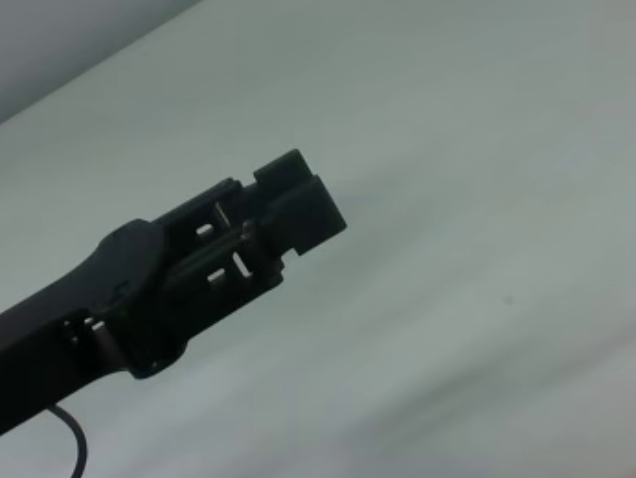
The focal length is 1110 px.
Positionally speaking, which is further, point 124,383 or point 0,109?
point 0,109

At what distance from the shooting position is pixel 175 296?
33.3cm

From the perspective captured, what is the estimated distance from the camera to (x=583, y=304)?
425 millimetres

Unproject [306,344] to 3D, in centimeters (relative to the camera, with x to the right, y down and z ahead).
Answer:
(-0.5, 4.4, 46.5)

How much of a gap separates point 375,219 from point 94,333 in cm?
20.1

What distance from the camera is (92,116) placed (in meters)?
0.665

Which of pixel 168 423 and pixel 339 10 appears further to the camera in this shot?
pixel 339 10

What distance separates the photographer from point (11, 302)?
56.5 cm

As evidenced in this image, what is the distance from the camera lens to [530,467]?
0.385 metres

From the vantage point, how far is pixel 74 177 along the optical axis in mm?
626

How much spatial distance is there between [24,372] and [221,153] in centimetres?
27.5

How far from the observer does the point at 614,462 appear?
376mm

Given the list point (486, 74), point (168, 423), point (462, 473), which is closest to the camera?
point (462, 473)

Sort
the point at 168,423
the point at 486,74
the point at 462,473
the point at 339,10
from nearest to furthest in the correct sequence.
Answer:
the point at 462,473 < the point at 168,423 < the point at 486,74 < the point at 339,10

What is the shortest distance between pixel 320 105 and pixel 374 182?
7.8 centimetres

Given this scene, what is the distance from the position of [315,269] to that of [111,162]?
0.595 feet

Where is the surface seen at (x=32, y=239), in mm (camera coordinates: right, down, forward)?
(-155, 1, 598)

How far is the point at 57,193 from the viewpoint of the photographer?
621mm

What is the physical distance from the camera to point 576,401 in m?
0.397

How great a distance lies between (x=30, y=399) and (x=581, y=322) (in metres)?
0.203

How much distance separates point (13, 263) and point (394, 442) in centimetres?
26.6

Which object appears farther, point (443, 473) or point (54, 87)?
point (54, 87)

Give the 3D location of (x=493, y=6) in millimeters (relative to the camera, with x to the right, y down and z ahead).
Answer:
(91, -121, 584)
